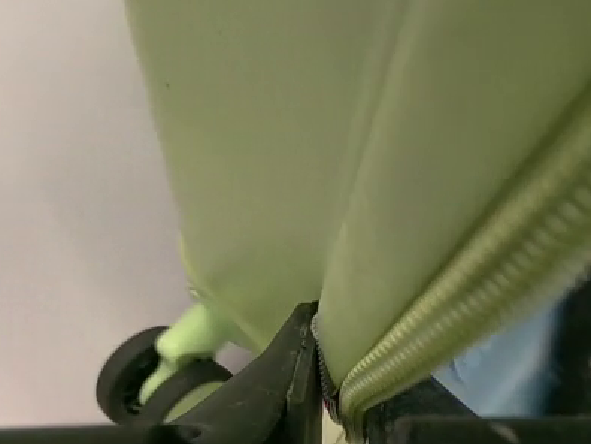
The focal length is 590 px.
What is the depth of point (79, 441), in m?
0.03
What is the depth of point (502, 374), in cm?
42.7
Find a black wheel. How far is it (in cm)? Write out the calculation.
Location: (135, 362)
Edge pixels: (106, 362), (147, 377)
Size in the image = √((147 - 106)² + (377 - 362)²) = 44 px
Actual size ≈ 2.4 cm
Distance = focal length · actual size / size in the image = 590 · 2.4 / 44 = 32.2 cm
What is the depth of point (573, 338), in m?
0.43
